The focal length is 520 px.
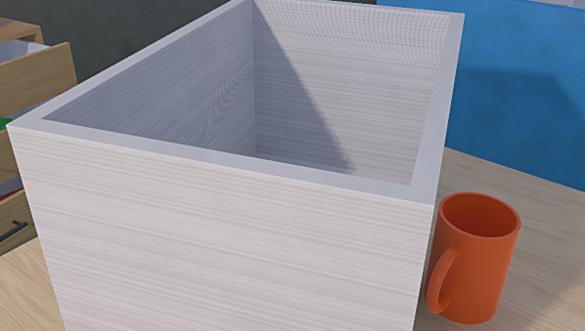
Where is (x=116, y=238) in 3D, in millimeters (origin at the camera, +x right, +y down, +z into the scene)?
(-115, 48, 344)

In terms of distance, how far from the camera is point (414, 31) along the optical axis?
57.8cm

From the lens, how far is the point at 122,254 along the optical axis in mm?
350

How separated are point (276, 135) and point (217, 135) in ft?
0.416

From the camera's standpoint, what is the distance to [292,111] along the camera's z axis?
68.0 centimetres

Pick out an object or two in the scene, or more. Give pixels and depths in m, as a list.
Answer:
- mug [471,257]: 0.437 m

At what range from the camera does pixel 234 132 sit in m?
0.642

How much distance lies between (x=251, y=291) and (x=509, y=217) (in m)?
0.260

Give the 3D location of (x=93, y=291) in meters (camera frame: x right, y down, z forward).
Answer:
(-0.143, 0.091, 0.382)

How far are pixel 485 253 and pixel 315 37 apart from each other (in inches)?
12.67

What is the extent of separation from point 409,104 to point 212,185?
0.386 m

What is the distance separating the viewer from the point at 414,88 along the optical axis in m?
0.611

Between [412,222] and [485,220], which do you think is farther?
[485,220]

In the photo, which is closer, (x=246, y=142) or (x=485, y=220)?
(x=485, y=220)

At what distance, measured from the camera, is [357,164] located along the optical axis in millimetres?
688

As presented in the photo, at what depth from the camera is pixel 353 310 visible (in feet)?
1.012

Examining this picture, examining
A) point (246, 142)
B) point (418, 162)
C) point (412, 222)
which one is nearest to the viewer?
point (412, 222)

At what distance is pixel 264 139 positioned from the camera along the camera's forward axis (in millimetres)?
715
